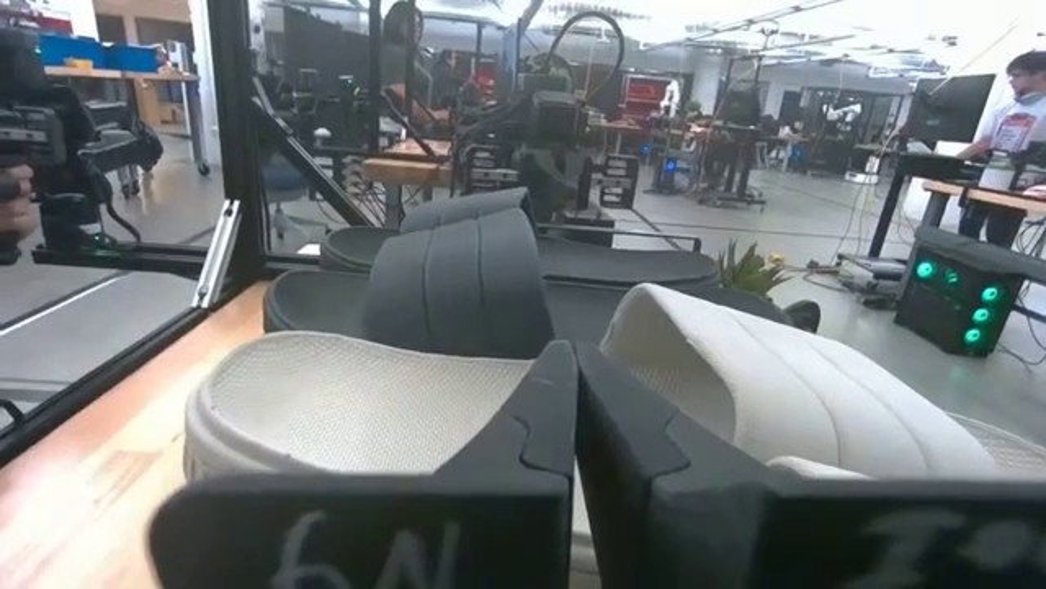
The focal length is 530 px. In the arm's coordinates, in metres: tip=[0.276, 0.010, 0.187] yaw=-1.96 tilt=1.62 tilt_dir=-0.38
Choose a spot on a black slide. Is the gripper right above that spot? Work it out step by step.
Black slide: at (455, 296)
Spot straight below the gripper: below the picture
Offset right in the picture ≈ -0.038 m
Offset up in the picture ≈ 0.124 m
Picture right, in the arm's axes = (cos(yaw), sin(yaw)) = (cos(-1.96), sin(-1.96)) = (-0.379, -0.925)
Picture up, in the arm's axes = (-sin(yaw), cos(yaw)) = (0.925, -0.379)
Move = offset right * picture right + offset up * picture up = -0.038 * (-0.379, -0.925) + 0.124 * (0.925, -0.379) = (0.129, -0.012) m
New position = tip + move = (0.276, 0.010) + (0.129, -0.012) = (0.405, -0.002) m
Length of the move = sqrt(0.129^2 + (-0.012)^2) = 0.130 m
Lined up (within 0.02 m)? 0.130 >= 0.02, so no
